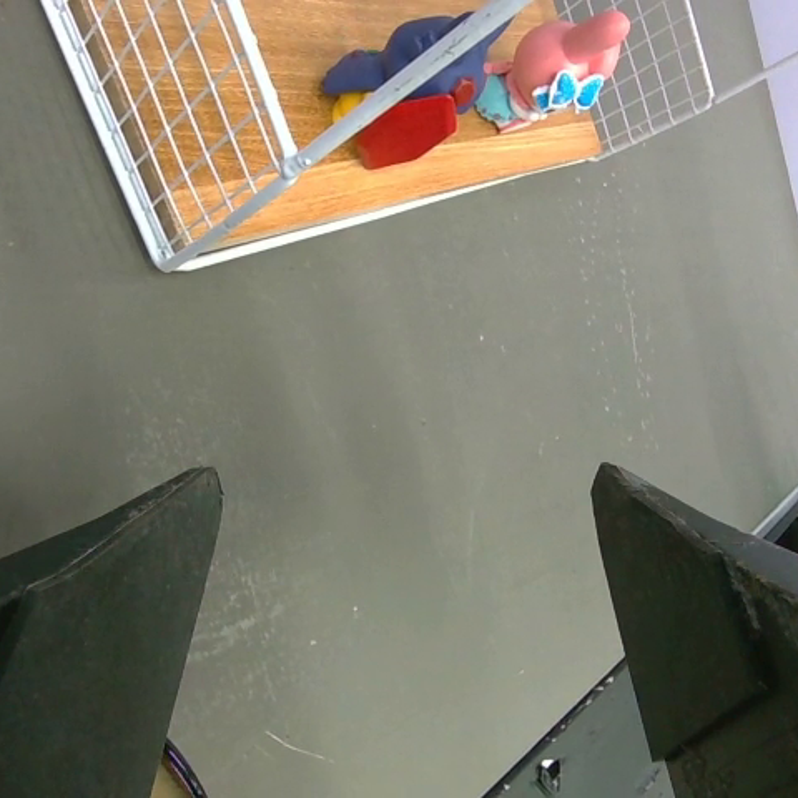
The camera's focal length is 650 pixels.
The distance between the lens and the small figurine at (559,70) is 28.0 centimeters.
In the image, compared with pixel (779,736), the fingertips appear higher.
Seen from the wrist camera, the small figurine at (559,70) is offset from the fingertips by 6.7 centimeters right.
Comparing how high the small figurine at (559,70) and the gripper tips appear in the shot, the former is higher.
